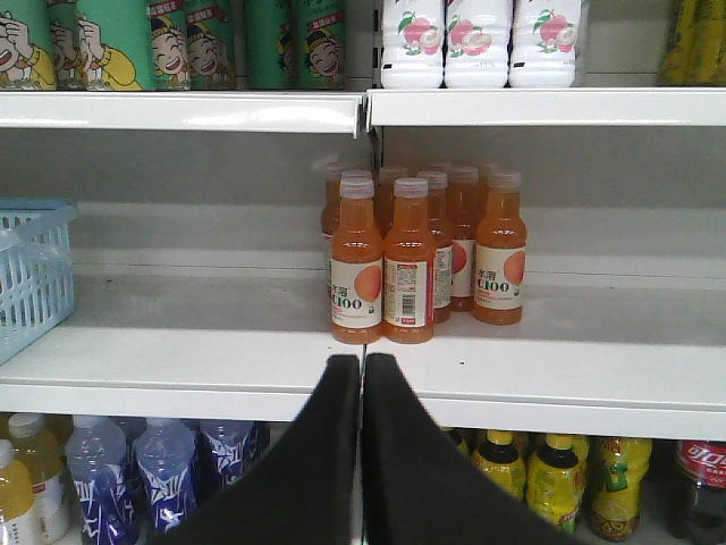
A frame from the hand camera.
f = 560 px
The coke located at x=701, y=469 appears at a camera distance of 722 mm.
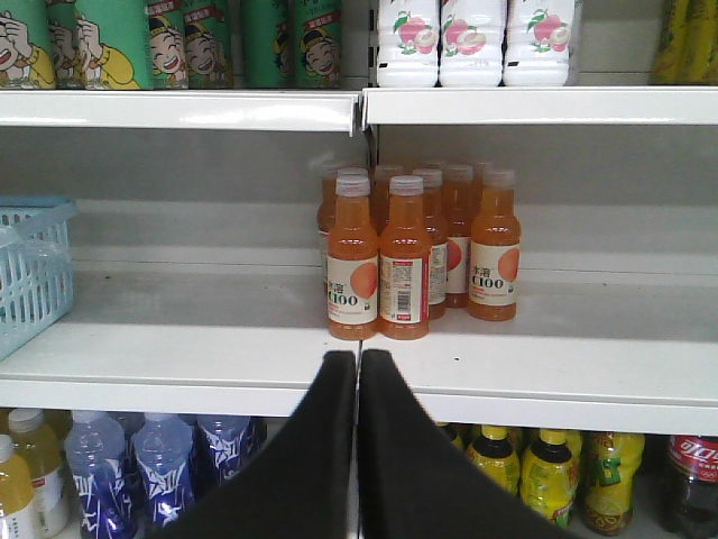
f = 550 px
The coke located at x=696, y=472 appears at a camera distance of 723 mm.
